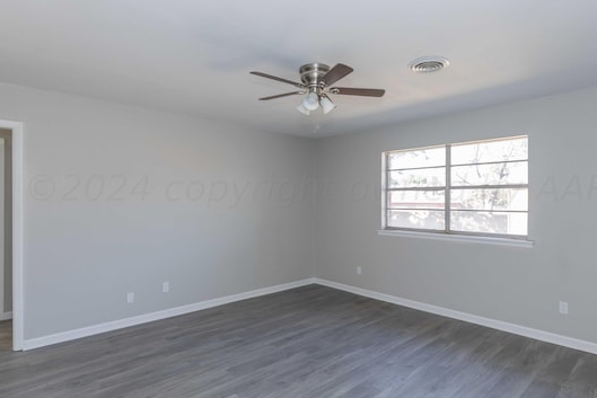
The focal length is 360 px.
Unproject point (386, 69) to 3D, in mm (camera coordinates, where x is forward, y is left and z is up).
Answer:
(2883, -731, 1074)

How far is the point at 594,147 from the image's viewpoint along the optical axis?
10.8ft

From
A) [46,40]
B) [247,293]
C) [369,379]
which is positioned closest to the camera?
[46,40]

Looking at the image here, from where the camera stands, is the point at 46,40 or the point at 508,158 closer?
the point at 46,40

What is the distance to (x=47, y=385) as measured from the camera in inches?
117

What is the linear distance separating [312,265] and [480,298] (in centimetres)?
284

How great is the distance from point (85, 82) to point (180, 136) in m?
1.34

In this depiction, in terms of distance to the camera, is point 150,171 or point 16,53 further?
point 150,171

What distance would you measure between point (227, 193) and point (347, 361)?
2.83 metres

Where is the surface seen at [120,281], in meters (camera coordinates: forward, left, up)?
(4.22, 2.03, -0.94)

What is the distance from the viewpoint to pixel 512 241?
3856mm

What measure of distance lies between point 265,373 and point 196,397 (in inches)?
23.2

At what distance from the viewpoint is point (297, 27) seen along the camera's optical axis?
221 cm

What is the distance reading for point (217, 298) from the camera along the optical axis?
5038 millimetres

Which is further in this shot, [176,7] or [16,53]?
[16,53]

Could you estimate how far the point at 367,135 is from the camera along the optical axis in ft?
17.6

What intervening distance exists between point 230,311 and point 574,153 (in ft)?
14.2

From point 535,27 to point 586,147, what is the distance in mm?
1899

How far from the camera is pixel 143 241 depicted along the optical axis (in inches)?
173

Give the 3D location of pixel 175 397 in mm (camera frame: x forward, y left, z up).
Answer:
(2748, 911, -1478)

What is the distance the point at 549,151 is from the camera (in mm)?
3585

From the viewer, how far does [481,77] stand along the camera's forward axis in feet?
9.92

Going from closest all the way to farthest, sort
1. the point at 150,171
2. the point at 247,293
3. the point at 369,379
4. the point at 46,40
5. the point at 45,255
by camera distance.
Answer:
the point at 46,40, the point at 369,379, the point at 45,255, the point at 150,171, the point at 247,293
